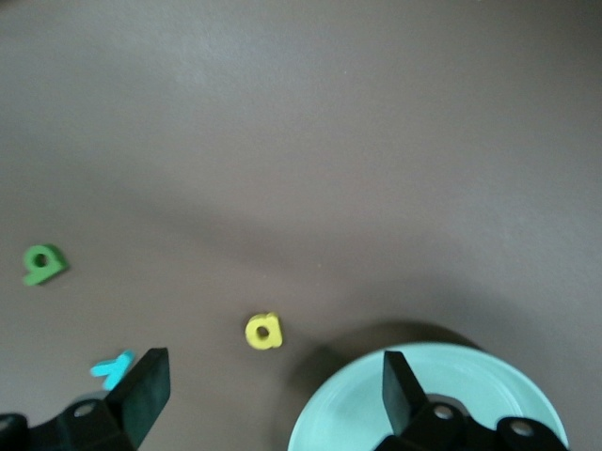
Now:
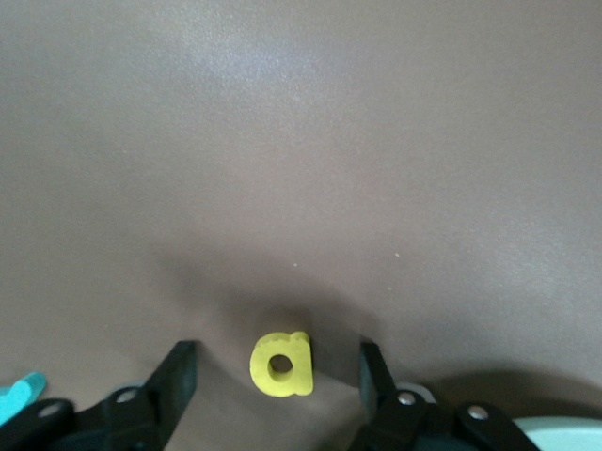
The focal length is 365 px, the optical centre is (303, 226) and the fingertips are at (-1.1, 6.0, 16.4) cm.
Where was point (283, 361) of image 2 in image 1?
[264, 329]
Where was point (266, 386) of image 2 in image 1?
[255, 344]
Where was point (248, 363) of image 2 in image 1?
[244, 331]
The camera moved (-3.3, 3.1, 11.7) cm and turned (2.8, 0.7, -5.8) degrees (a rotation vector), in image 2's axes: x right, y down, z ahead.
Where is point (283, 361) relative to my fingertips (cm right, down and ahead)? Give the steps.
Same point in image 1: (264, 329)
Lens distortion: small
Without the rotation = (264, 329) rotated by (-2.8, -0.7, 5.8) degrees = (248, 344)
Shift in x = 248 − 283 = -35 px
Pixels from centre = 248 − 303 = -55 px
Depth = (focal length × move right − pixels from centre × move ahead) ÷ shift = (365 × (-3.3) − (-55) × 11.7) ÷ (-35) = (-1204.5 − (-643.5)) ÷ (-35) = -561 ÷ (-35) = 16.0 cm
Right of the camera = (x − centre x) × depth ÷ focal length = (283 − 303) × 16.0 ÷ 365 = -0.9 cm
Down from the camera = (y − centre y) × depth ÷ focal length = (361 − 226) × 16.0 ÷ 365 = 5.9 cm
Offset = (right, down, depth) − fingertips = (-0.9, 5.9, 16.0) − (-1.1, 6.0, 16.4) = (0.2, -0.1, -0.4) cm
Between the fingers? yes
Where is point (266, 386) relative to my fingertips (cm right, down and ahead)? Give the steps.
Same point in image 1: (255, 344)
Lens distortion: small
Without the rotation = (255, 344) rotated by (-2.8, -0.7, 5.8) degrees = (237, 358)
Shift in x = 237 − 266 = -29 px
Pixels from centre = 237 − 303 = -66 px
Depth = (focal length × move right − pixels from centre × move ahead) ÷ shift = (365 × (-3.3) − (-66) × 11.7) ÷ (-29) = (-1204.5 − (-772.2)) ÷ (-29) = -432.3 ÷ (-29) = 14.9 cm
Right of the camera = (x − centre x) × depth ÷ focal length = (266 − 303) × 14.9 ÷ 365 = -1.5 cm
Down from the camera = (y − centre y) × depth ÷ focal length = (386 − 226) × 14.9 ÷ 365 = 6.5 cm
Offset = (right, down, depth) − fingertips = (-1.5, 6.5, 14.9) − (-1.1, 6.0, 16.4) = (-0.4, 0.5, -1.5) cm
Between the fingers? yes
